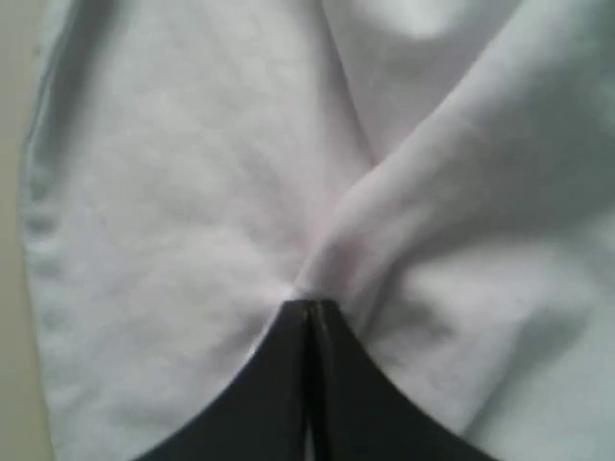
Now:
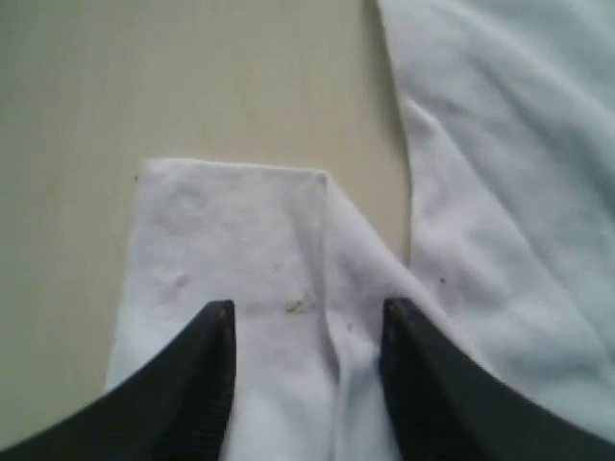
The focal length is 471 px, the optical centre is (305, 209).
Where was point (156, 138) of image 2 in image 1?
out of view
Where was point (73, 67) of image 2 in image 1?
out of view
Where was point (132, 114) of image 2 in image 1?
out of view
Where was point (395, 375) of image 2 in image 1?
on the gripper
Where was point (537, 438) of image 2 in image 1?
on the gripper
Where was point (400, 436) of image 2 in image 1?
on the gripper
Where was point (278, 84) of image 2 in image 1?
out of view
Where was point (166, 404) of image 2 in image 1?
on the gripper
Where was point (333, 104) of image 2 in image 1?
out of view
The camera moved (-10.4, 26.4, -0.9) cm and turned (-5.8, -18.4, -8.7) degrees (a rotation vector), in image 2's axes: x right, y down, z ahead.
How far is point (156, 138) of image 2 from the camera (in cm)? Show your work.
Match in image 1: out of view, so can't triangulate
Depth: about 14.9 cm
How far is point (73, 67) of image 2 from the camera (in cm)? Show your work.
Match in image 1: out of view, so can't triangulate
Depth: about 16.1 cm
